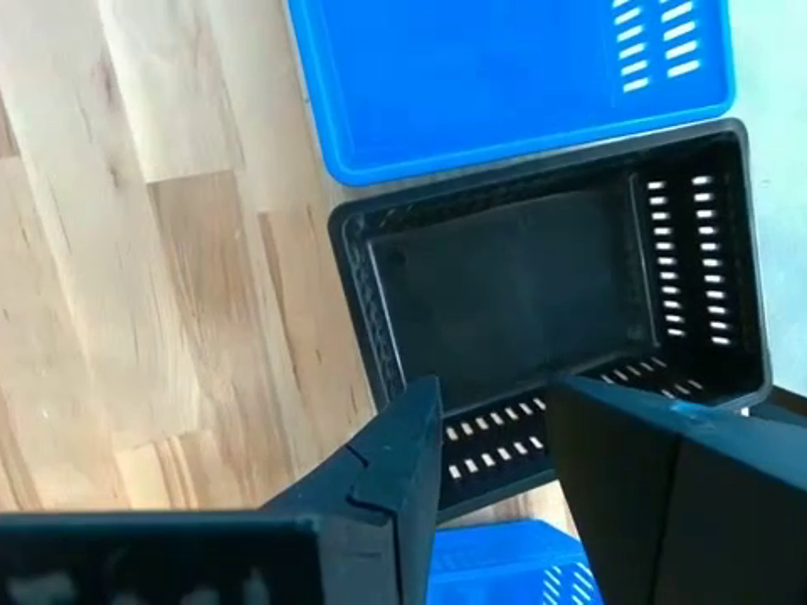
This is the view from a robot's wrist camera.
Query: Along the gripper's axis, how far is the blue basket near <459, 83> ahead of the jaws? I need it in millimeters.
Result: Looks like 197 mm.
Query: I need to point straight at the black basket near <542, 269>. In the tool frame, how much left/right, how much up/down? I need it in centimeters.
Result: It's 3.9 cm to the right and 2.4 cm down.
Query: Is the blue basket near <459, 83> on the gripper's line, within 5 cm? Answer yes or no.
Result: no
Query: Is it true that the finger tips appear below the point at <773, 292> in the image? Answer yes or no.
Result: Yes.
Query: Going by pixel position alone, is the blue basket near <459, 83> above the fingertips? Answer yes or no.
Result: Yes.
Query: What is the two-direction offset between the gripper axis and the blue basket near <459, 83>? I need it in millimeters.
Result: The alignment correction needed for the blue basket near <459, 83> in the end effector's frame is 3 mm to the left and 64 mm up.
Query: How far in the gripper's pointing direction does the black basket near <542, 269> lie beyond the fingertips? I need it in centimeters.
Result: 16.6 cm forward.
